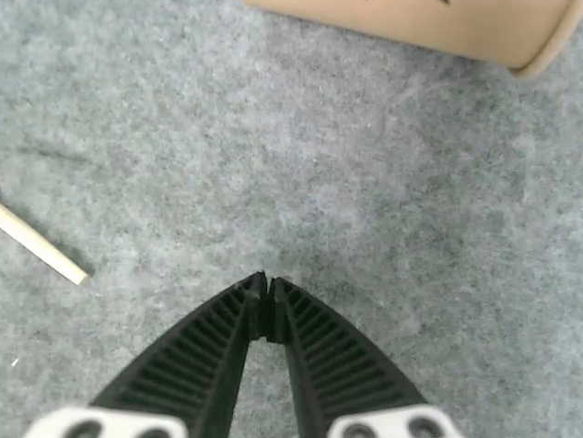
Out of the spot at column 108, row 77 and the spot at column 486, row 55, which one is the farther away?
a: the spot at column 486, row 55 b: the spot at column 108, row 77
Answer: b
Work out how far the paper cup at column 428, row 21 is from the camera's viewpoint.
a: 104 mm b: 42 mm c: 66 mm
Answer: a
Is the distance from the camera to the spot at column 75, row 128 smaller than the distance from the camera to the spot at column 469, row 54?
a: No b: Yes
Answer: a
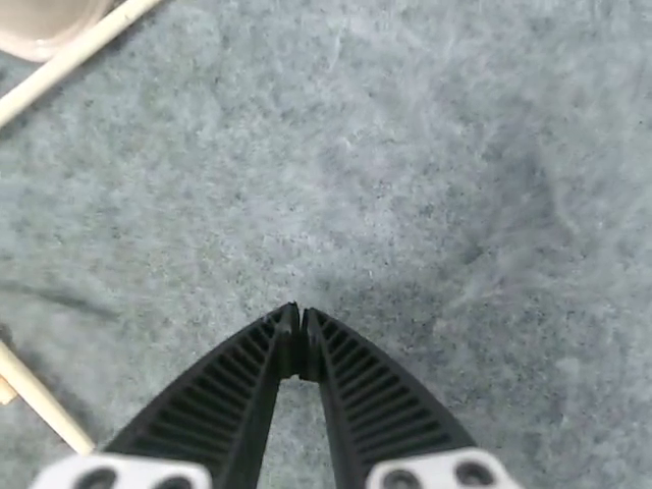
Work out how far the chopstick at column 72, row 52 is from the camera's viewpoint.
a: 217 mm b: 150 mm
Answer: b
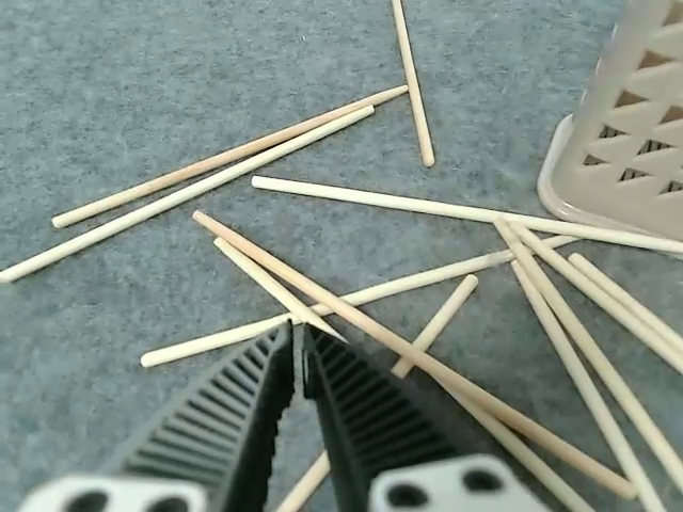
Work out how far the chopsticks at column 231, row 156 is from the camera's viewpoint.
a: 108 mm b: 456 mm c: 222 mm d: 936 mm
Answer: c
